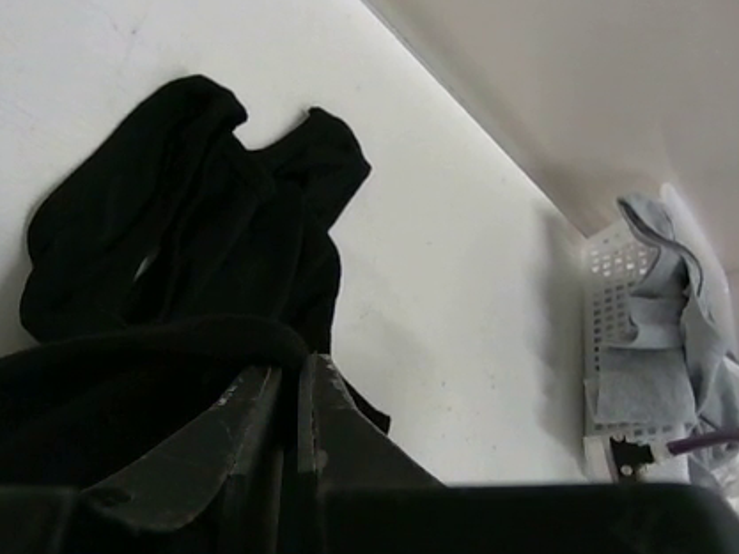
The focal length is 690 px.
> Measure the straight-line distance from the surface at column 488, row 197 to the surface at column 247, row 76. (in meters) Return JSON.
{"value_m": 0.297}
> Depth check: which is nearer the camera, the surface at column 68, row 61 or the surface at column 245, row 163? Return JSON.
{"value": "surface at column 68, row 61"}
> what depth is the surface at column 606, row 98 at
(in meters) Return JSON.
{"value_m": 0.667}
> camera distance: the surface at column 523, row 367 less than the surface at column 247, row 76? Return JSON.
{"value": false}
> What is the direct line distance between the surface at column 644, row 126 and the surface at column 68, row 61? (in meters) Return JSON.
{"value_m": 0.552}
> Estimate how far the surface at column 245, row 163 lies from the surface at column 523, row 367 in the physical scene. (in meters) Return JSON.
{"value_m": 0.363}
